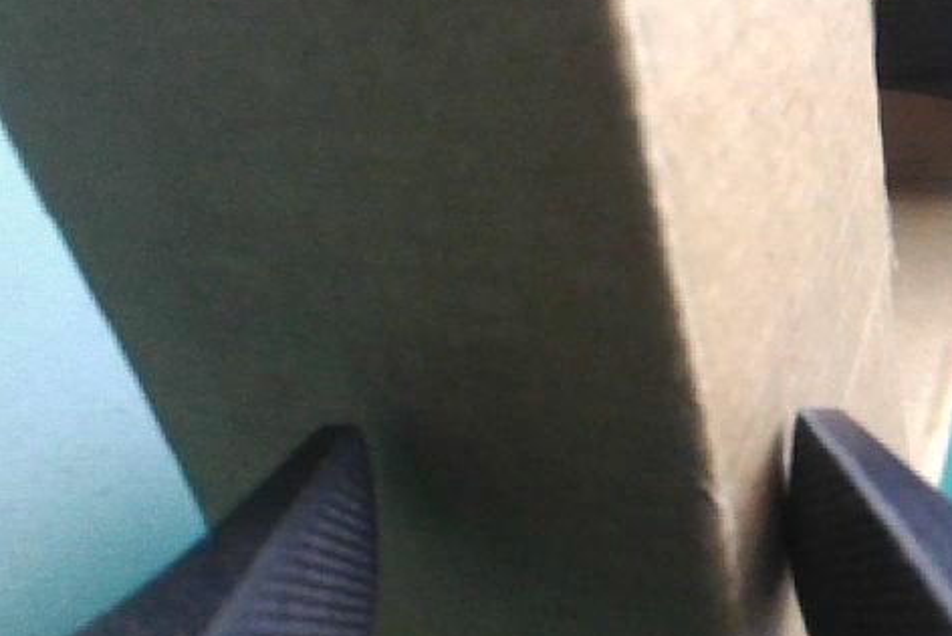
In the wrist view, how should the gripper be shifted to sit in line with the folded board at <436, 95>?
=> left 1.4 centimetres and up 5.0 centimetres
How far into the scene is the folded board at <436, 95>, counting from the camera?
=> 9.4 centimetres
